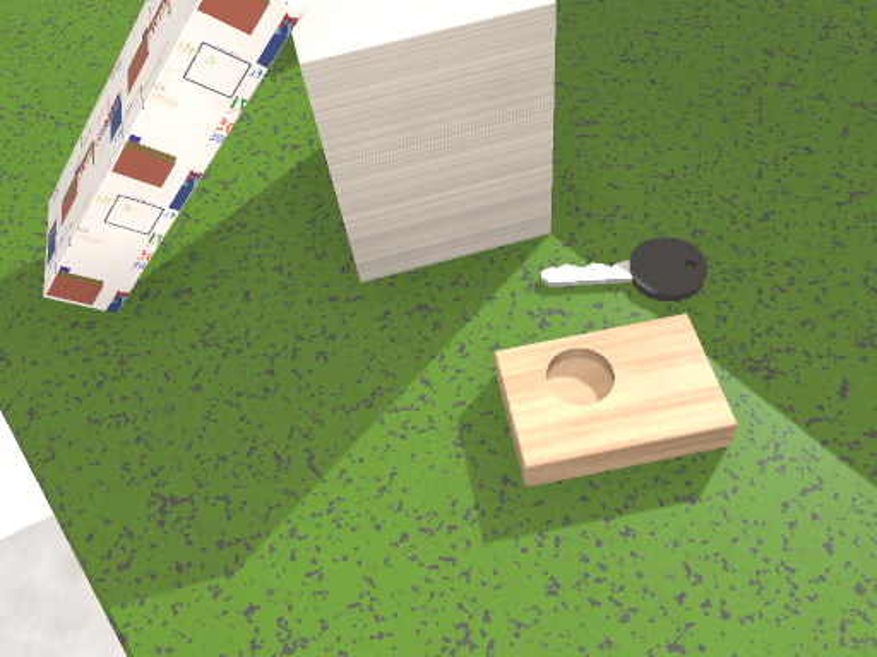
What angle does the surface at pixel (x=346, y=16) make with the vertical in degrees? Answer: 90
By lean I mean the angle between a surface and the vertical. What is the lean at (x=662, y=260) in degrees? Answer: 90
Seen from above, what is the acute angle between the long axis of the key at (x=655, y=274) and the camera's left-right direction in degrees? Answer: 9
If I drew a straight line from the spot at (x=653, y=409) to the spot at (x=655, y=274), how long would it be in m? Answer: 0.062
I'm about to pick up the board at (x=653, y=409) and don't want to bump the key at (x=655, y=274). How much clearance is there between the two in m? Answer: 0.015
